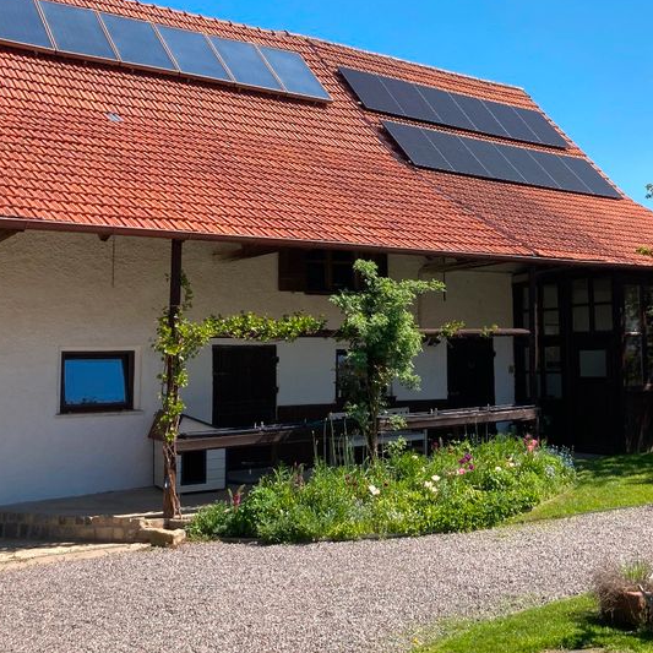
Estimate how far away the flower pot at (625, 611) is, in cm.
569.9
